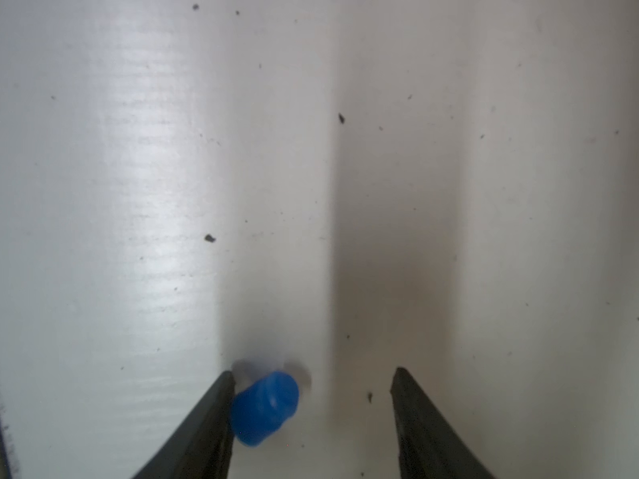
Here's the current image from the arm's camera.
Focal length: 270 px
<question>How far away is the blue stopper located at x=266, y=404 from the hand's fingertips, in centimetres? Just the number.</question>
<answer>1.6</answer>
